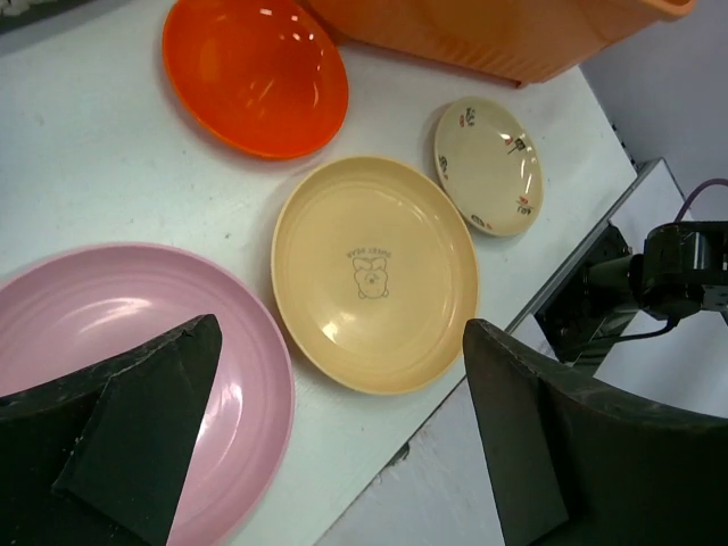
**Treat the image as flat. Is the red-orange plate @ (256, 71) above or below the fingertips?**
above

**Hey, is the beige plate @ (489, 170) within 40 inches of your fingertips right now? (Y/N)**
Y

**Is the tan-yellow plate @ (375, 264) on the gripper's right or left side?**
right

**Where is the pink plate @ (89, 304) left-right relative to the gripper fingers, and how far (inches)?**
left: 6.5 inches

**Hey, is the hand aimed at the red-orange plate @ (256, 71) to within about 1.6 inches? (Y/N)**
N

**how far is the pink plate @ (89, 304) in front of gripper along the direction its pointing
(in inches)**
approx. 3.3 inches

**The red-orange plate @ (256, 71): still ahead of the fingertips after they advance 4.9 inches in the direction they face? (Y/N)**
Y

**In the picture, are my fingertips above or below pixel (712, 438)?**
above

